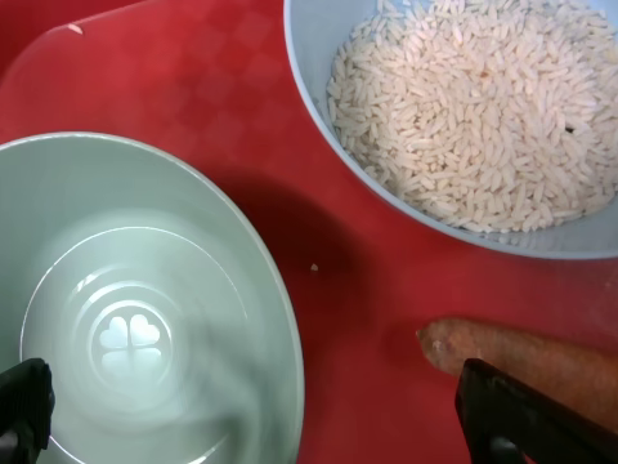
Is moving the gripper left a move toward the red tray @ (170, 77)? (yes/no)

Yes

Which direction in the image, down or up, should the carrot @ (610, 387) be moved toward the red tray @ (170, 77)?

Up

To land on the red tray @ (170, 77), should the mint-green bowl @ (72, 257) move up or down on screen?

Up

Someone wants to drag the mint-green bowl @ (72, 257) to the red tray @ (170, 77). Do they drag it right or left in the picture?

Right

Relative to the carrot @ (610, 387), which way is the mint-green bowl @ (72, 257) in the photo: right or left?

Left

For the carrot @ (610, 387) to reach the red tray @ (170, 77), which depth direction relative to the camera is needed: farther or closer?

Farther

